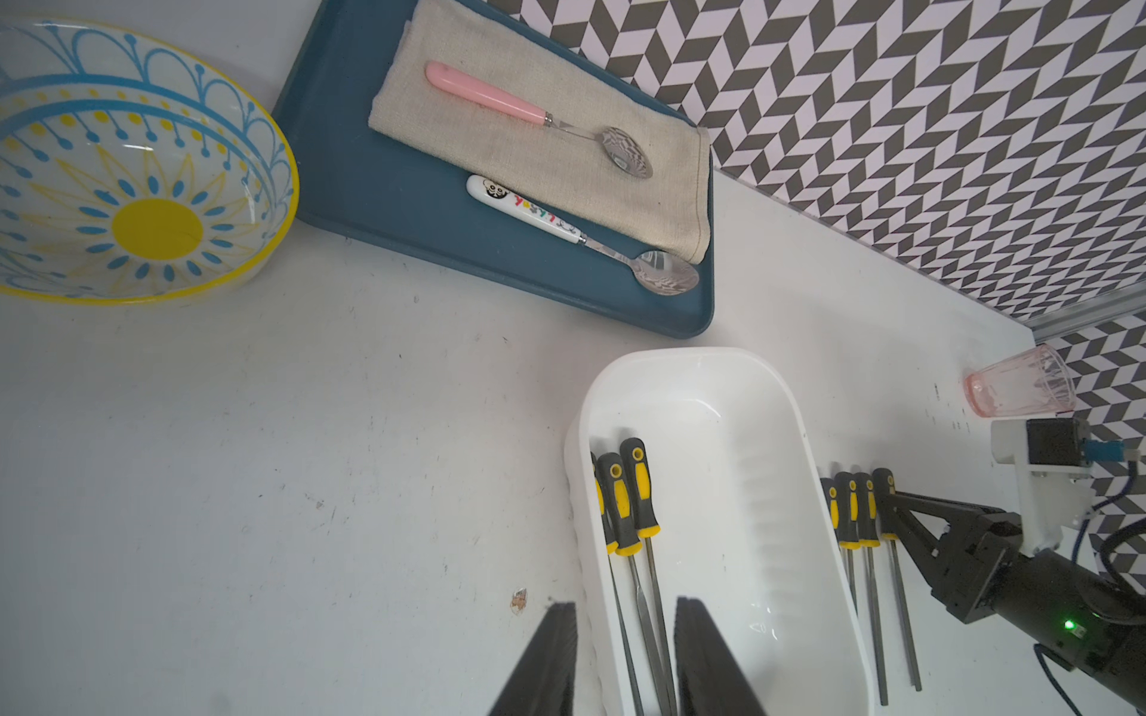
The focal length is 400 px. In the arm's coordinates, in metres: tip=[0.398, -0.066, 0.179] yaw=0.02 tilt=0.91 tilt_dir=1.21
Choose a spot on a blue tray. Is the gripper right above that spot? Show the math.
Blue tray: at (379, 192)
Spot straight below the gripper: (475, 563)
Offset right in the image ≈ -0.088 m
Offset up in the image ≈ 0.222 m
Image right, in the arm's axes = (cos(yaw), sin(yaw)) = (cos(0.02), sin(0.02)) = (1.000, 0.020)
Image up, in the arm's axes = (-sin(yaw), cos(yaw)) = (-0.020, 1.000)
Move = offset right * image right + offset up * image up = -0.088 * (1.000, 0.020) + 0.222 * (-0.020, 1.000) = (-0.092, 0.220) m
New position = tip + move = (0.398, -0.066) + (-0.092, 0.220) = (0.306, 0.154) m
Length of the move = sqrt((-0.092)^2 + 0.220^2) = 0.238 m
Lined up (within 0.02 m)? 0.238 >= 0.02, so no
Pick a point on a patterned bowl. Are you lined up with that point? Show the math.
Patterned bowl: at (149, 175)
Spot straight below the gripper: (475, 563)
Offset right in the image ≈ -0.194 m
Offset up in the image ≈ 0.190 m
Image right, in the arm's axes = (cos(yaw), sin(yaw)) = (cos(0.02), sin(0.02)) = (1.000, 0.020)
Image up, in the arm's axes = (-sin(yaw), cos(yaw)) = (-0.020, 1.000)
Move = offset right * image right + offset up * image up = -0.194 * (1.000, 0.020) + 0.190 * (-0.020, 1.000) = (-0.198, 0.186) m
New position = tip + move = (0.398, -0.066) + (-0.198, 0.186) = (0.200, 0.120) m
Length of the move = sqrt((-0.198)^2 + 0.186^2) = 0.272 m
Lined up (within 0.02 m)? 0.272 >= 0.02, so no
